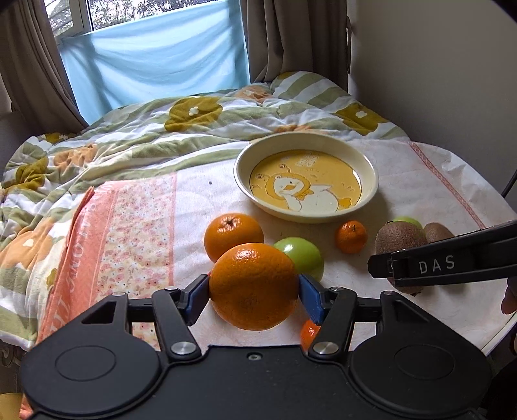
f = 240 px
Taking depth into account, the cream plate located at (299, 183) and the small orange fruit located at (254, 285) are 24.1 cm apart.
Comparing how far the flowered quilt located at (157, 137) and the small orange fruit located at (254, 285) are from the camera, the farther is the flowered quilt.
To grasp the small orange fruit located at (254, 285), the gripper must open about 5.1 cm.
